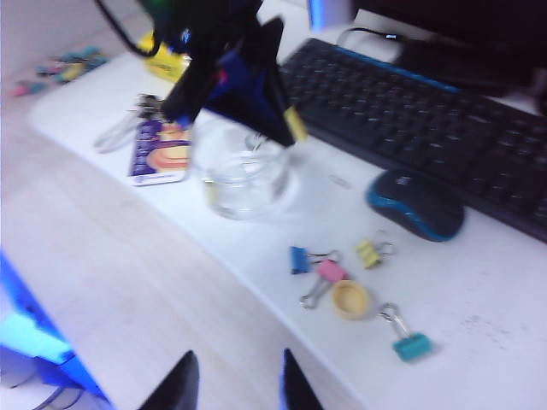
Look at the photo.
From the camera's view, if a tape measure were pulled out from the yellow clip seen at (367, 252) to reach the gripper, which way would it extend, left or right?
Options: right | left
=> left
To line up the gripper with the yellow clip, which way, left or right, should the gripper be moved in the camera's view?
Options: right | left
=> right
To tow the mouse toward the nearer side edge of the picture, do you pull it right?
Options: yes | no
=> yes
